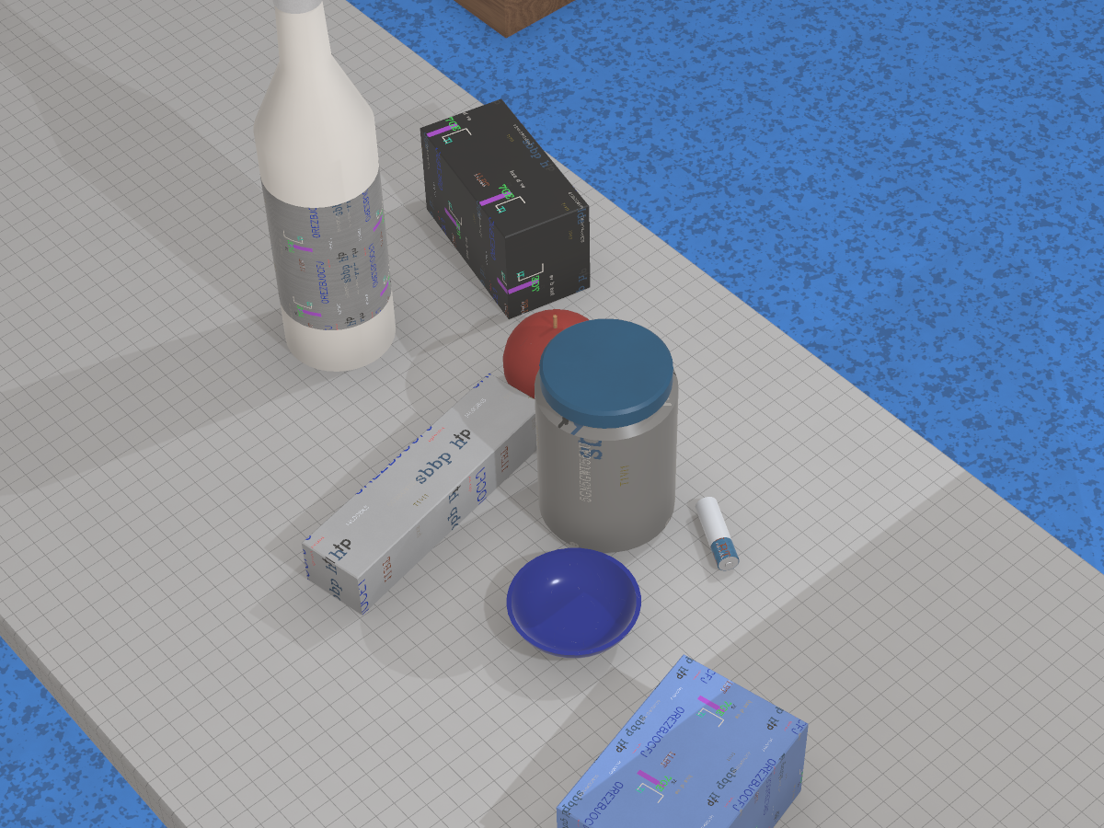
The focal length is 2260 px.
What's the z-distance of the spot at x=357, y=495 from the camera?
Options: 0.66 metres | 0.31 metres | 1.41 metres
1.41 metres
What's the z-distance of the battery near x=717, y=534 from the camera?
Options: 2.20 metres | 1.41 metres
1.41 metres
What's the z-distance of the spot at x=303, y=215 from the camera?
Options: 2.69 metres | 1.43 metres
1.43 metres
What's the z-distance of the box near x=422, y=494 from the camera?
Options: 1.41 metres | 0.86 metres | 2.31 metres | 0.52 metres
1.41 metres
What's the z-distance of the bowl near x=573, y=603 from the camera?
Options: 2.59 metres | 1.39 metres
1.39 metres
What's the z-distance of the spot at x=880, y=357 from the camera?
Options: 1.92 metres | 3.94 metres | 2.75 metres | 1.34 metres
2.75 metres
Need to know the nearer one: the spot at x=513, y=97 or the spot at x=312, y=542.
Options: the spot at x=513, y=97 | the spot at x=312, y=542
the spot at x=312, y=542
